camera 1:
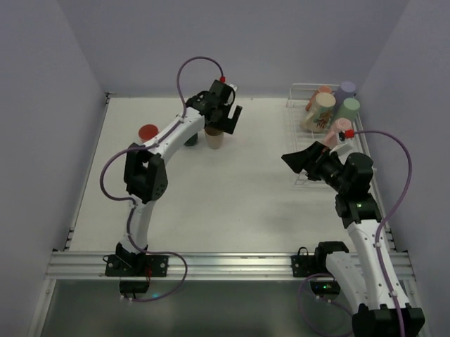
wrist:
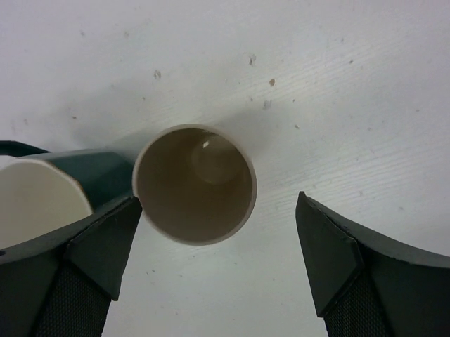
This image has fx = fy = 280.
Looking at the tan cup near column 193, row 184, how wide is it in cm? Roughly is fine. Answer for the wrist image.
8 cm
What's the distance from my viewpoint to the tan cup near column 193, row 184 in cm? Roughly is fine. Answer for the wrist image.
26 cm
